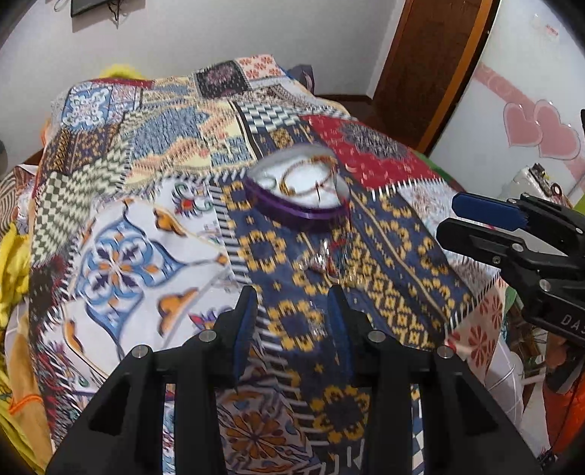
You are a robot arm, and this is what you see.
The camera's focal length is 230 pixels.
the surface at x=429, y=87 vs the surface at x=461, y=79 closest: the surface at x=461, y=79
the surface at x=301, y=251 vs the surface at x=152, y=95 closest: the surface at x=301, y=251
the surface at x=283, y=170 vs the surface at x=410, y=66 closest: the surface at x=283, y=170
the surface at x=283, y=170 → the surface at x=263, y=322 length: 148 millimeters
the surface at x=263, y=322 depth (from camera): 148 millimeters
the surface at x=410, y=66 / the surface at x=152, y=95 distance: 1872 millimeters
